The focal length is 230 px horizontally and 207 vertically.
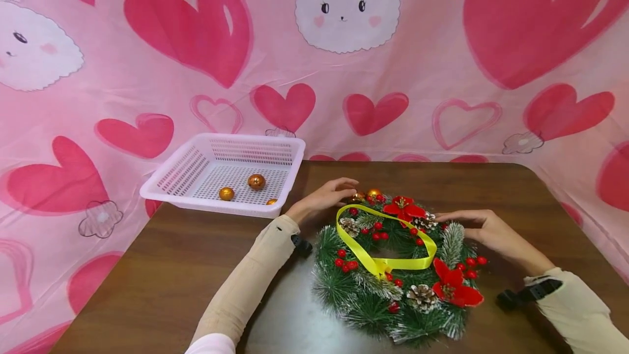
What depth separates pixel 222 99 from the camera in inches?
23.06

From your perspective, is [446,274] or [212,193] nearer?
[446,274]

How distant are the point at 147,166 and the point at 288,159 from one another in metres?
0.38

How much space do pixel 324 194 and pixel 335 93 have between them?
25.3 centimetres

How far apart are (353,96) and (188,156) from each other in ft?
1.58

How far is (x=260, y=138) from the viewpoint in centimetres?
64.1

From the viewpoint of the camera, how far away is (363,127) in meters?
0.59

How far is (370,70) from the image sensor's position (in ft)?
1.52

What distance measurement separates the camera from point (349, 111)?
0.55 m

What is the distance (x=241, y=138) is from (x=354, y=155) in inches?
13.17

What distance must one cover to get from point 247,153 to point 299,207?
324mm

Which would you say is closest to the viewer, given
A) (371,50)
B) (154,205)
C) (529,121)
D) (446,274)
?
(446,274)

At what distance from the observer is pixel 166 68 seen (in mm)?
492

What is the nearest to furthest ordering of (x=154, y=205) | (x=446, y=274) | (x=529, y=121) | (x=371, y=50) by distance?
(x=446, y=274), (x=371, y=50), (x=529, y=121), (x=154, y=205)

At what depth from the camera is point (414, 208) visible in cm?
46.7

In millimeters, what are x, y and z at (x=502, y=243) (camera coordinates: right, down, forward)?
(317, 126, 385)

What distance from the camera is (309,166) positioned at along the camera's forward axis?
2.284ft

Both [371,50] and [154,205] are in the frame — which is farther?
[154,205]

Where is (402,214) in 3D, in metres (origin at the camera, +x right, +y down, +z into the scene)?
(0.181, 0.088, 0.472)

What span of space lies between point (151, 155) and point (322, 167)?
0.46m

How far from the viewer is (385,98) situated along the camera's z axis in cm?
52.2

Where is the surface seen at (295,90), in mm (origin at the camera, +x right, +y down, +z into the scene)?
(-45, -214, 512)
